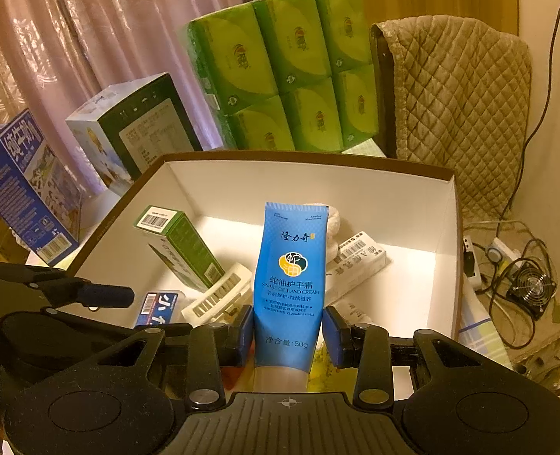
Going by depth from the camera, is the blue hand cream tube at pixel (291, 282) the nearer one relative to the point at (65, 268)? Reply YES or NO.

YES

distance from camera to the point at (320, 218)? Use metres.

~0.180 m

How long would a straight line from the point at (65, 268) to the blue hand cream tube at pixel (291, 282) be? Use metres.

~0.505 m

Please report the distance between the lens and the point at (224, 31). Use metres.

~0.276 m

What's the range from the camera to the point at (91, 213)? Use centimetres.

~53.6 cm

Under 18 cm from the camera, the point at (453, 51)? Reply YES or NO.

NO

